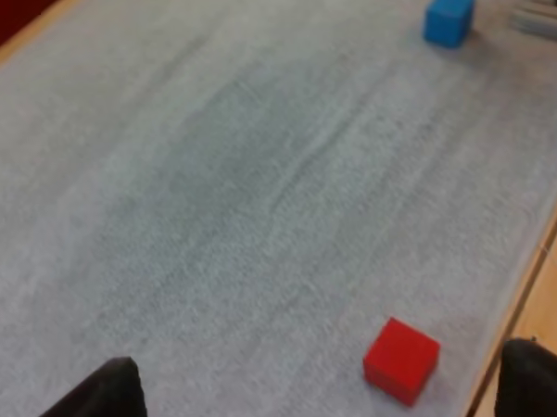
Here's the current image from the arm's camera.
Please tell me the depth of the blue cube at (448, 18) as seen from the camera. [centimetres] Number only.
58.8

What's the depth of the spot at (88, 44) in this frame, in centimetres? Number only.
72.5

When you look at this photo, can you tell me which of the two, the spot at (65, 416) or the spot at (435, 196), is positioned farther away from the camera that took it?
spot at (435, 196)

